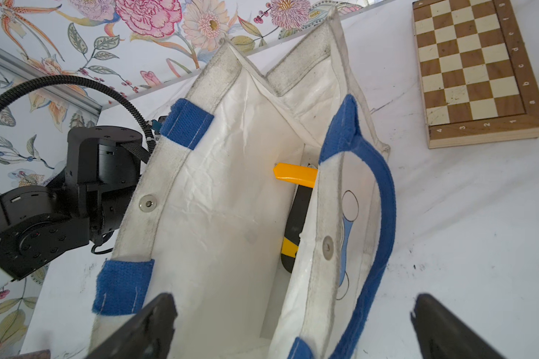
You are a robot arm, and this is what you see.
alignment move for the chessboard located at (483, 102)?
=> 24.3cm to the right, 1.8cm up
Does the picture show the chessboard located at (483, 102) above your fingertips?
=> yes
